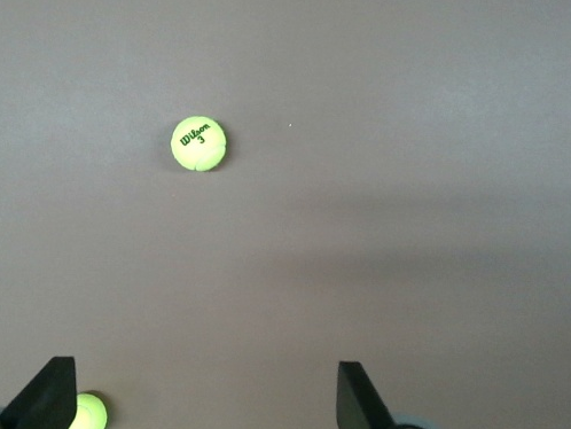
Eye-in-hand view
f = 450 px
- In this picture, how far from the camera is the ball at (200, 139)?
- Roughly 0.538 metres.
- To center the ball at (200, 139) on the gripper's axis, what sideways and vertical motion is required?
- You'd go 0.033 metres left and 0.124 metres up.
